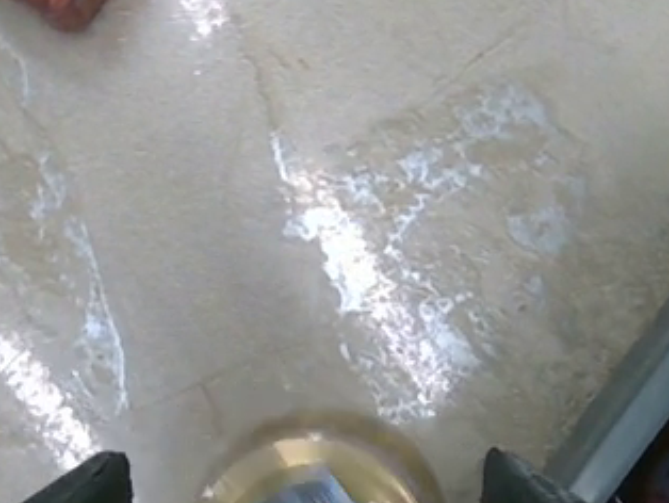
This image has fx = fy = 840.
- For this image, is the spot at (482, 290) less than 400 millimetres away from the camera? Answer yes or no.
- yes
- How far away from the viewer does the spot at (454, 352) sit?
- 224 millimetres
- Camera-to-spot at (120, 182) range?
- 220 millimetres
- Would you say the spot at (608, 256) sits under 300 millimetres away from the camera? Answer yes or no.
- yes
